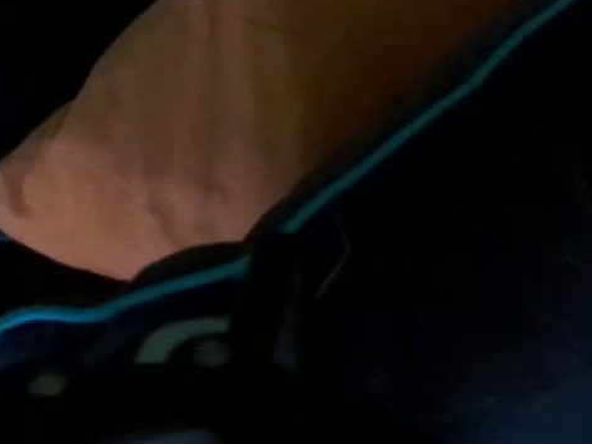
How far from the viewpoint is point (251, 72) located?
0.342 m

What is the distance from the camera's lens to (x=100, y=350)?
0.784 ft

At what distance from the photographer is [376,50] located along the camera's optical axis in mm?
339

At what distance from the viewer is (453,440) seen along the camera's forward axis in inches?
9.09

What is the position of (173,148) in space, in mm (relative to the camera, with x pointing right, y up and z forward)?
(-47, 29, 355)

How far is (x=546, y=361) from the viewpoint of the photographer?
0.752 feet

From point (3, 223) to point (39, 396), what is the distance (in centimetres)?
29.8

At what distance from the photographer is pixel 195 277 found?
0.791 ft

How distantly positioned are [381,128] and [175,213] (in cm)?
13.4

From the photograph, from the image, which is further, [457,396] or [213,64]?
[213,64]

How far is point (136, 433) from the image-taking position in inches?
4.51

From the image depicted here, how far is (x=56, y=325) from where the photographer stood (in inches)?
9.57

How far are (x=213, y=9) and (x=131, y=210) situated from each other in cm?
8.7

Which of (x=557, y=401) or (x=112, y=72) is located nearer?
(x=557, y=401)

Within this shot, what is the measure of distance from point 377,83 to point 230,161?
0.064 m

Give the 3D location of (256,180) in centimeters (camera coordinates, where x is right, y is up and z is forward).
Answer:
(-1.5, 1.6, 35.5)

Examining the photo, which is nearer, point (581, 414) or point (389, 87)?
point (581, 414)

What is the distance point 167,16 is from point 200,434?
264 mm

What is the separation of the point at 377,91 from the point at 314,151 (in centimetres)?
3.3

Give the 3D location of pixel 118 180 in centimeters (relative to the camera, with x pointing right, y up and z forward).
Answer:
(-6.9, 1.6, 36.4)

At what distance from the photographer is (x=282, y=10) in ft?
1.108
